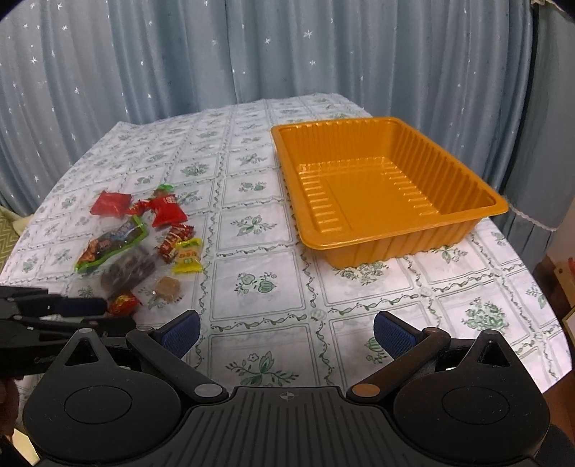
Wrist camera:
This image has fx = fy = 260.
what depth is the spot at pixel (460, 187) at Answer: 26 centimeters
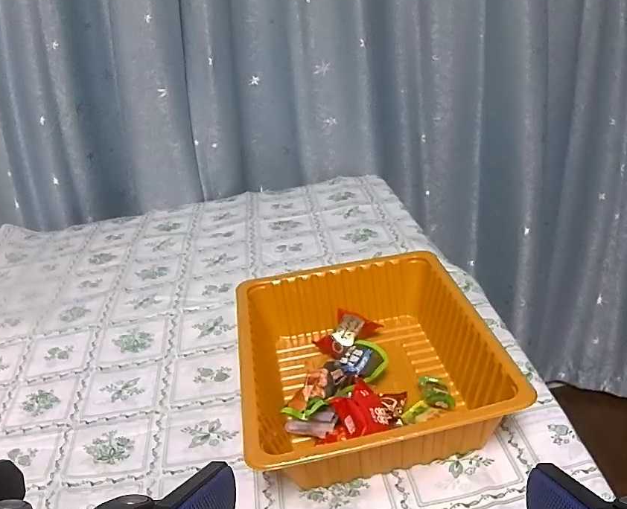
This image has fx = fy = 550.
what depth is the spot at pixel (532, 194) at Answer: 108 centimeters
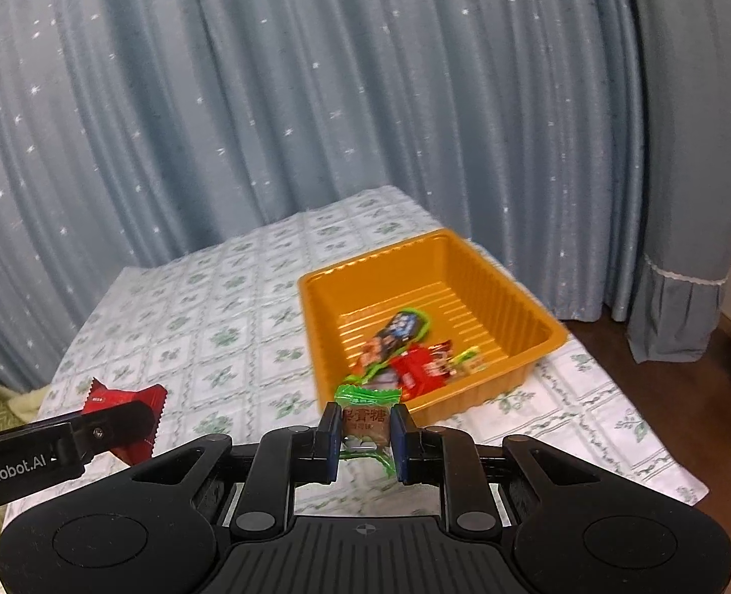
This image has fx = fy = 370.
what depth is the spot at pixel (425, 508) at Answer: 26 centimeters
